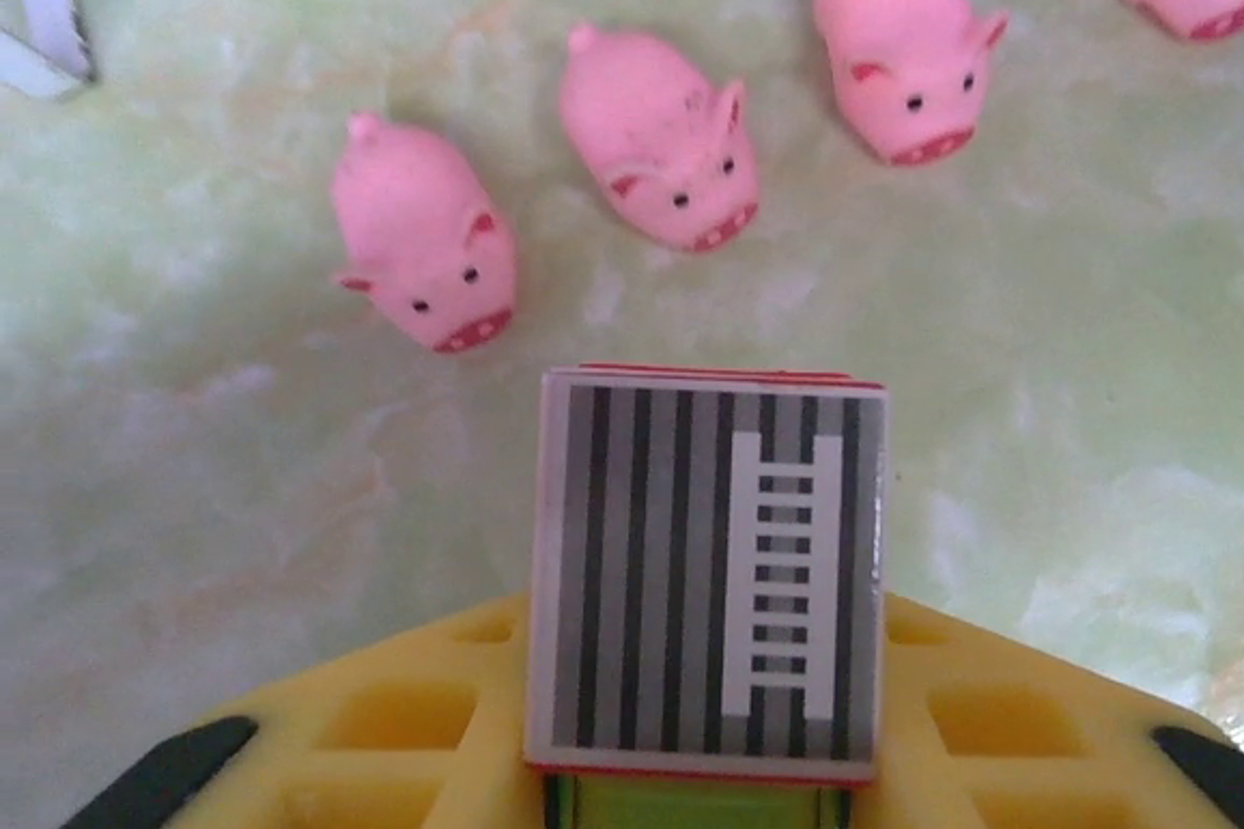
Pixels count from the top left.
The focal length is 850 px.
[request] Measure the width of the block at pixel (704,580) from the image.
a: 2.5 cm
b: 7.4 cm
c: 4.4 cm
d: 12.7 cm
[reply] a
[request] Compute the depth of the block at pixel (704,580) in camera coordinates.
a: 4.0 cm
b: 6.2 cm
c: 2.5 cm
[reply] b
